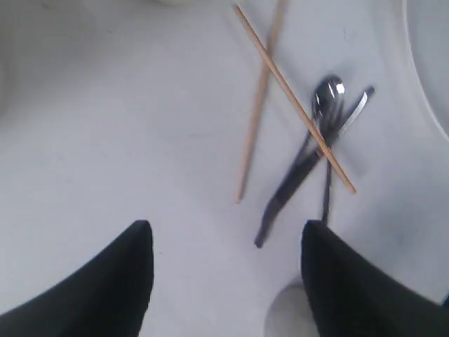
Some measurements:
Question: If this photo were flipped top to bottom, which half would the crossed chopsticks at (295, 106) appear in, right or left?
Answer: right

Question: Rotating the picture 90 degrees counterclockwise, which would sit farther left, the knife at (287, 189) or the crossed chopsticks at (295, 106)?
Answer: the crossed chopsticks

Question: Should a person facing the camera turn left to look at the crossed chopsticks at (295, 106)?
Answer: yes

